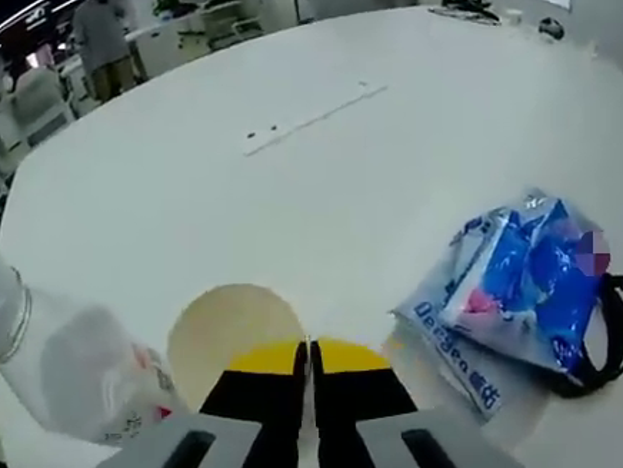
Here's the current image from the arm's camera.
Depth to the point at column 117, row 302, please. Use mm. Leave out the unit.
242
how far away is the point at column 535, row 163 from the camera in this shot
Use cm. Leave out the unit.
30.4
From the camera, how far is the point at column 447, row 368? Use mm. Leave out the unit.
165
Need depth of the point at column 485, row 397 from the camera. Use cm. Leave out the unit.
15.2
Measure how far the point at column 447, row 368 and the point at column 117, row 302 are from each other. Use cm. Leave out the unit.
28.0
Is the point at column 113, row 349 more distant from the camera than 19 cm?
No.
